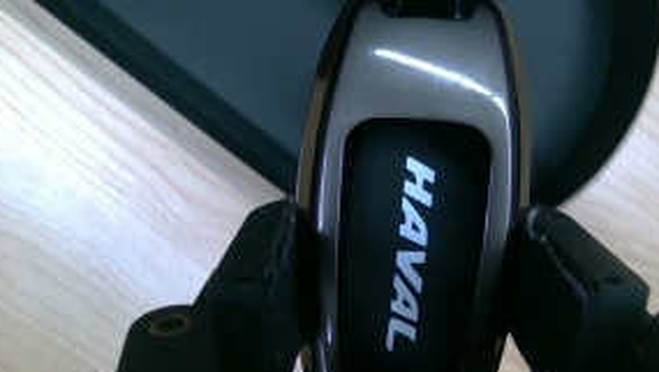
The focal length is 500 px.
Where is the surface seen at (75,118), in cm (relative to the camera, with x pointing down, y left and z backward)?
(-2.4, 9.3, -19.4)

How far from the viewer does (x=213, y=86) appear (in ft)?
0.633

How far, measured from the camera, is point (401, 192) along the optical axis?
83 millimetres

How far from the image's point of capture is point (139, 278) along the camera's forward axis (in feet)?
0.658

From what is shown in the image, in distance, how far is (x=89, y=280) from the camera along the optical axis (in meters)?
0.200

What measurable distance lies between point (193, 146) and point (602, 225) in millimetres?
171

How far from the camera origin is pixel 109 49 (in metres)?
0.188

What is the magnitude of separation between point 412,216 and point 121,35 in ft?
0.495

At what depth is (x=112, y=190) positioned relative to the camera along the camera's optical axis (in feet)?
0.646

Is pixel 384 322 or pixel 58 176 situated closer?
pixel 384 322

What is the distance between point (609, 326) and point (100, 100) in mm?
184

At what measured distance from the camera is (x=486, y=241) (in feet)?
0.273

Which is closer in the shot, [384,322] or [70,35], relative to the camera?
[384,322]

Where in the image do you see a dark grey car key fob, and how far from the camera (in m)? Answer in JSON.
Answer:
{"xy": [410, 222], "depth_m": 0.083}

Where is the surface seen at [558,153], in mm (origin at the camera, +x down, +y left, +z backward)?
(-13, -93, -198)

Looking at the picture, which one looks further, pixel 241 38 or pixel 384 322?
pixel 241 38

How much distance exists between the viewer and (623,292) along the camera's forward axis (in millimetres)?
64

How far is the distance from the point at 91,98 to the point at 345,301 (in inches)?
5.86
